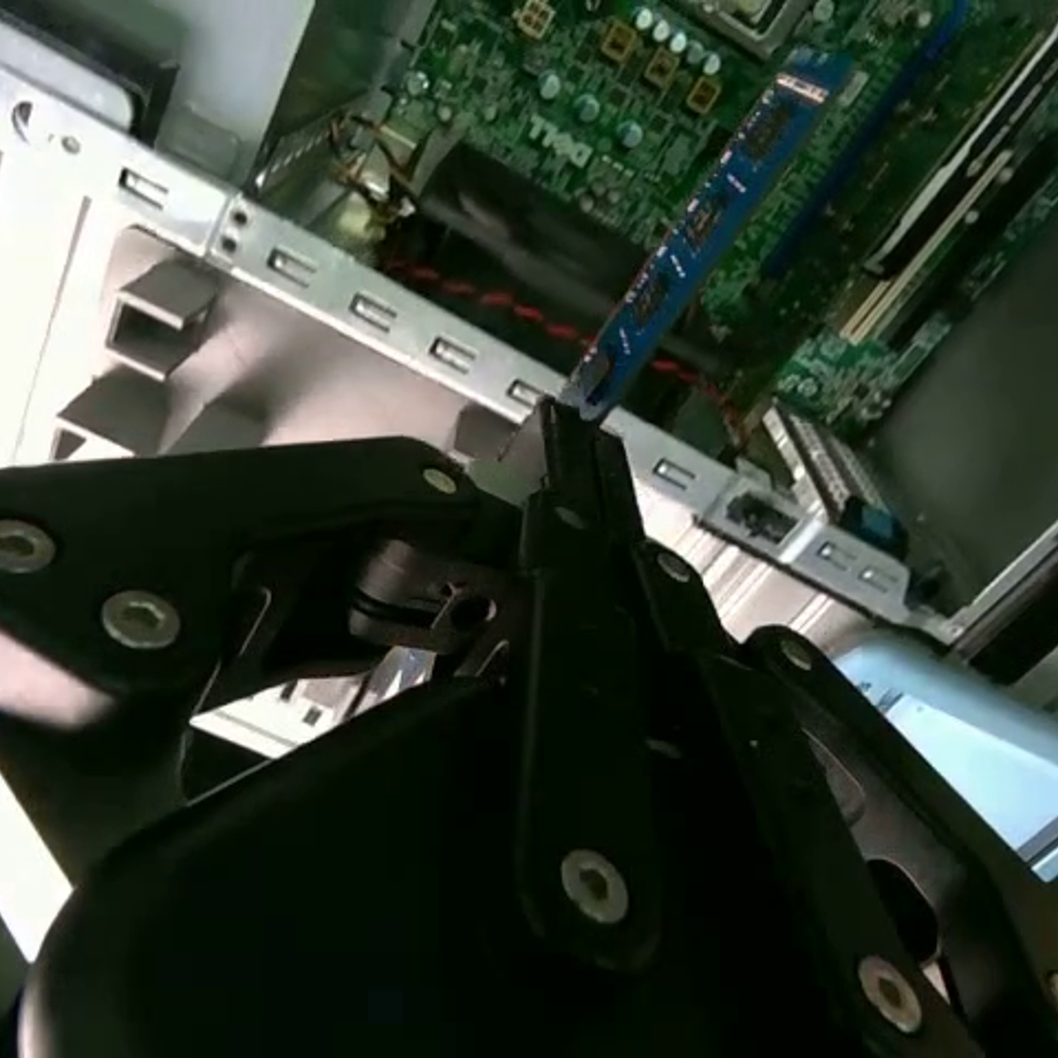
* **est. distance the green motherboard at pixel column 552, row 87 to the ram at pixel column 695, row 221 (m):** 0.19
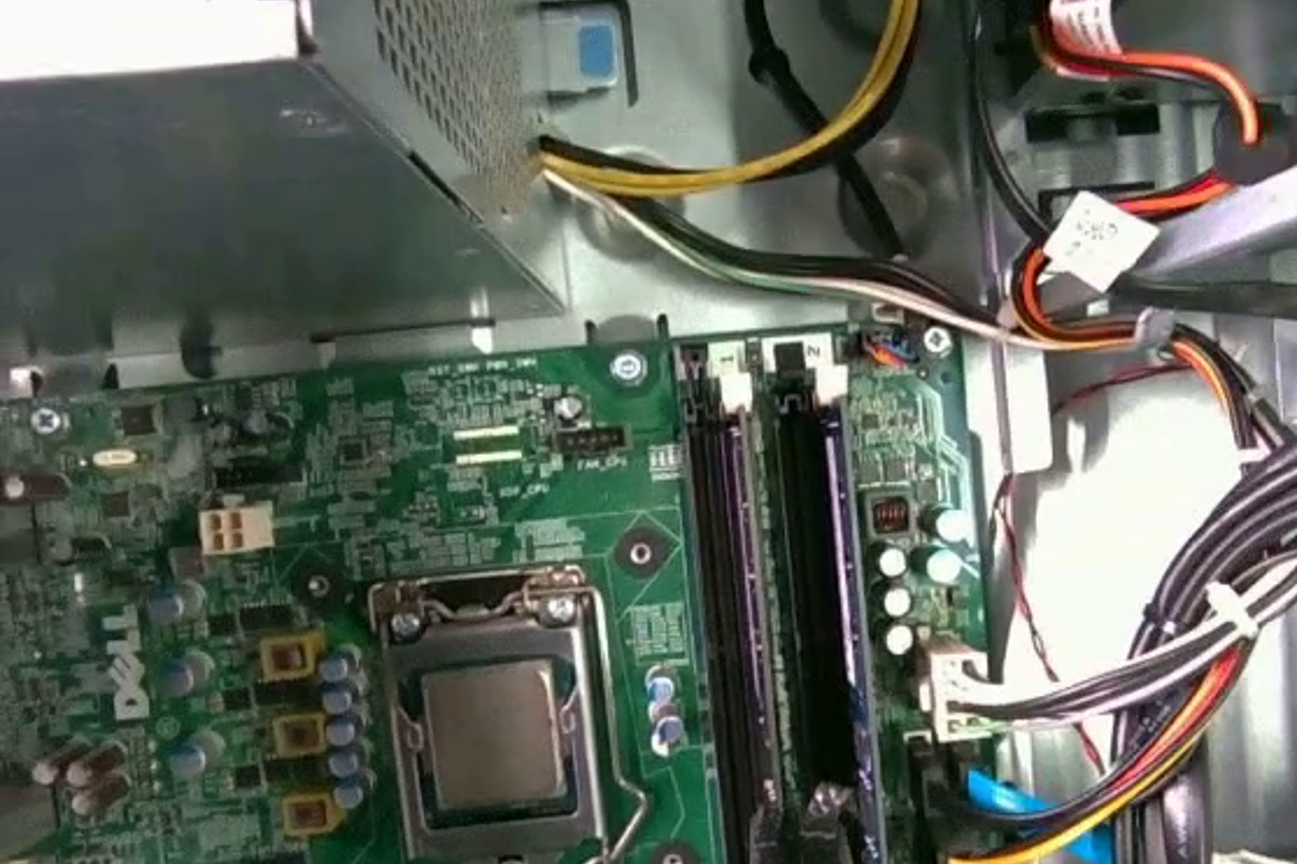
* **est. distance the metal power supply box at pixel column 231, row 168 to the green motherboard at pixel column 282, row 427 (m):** 0.13
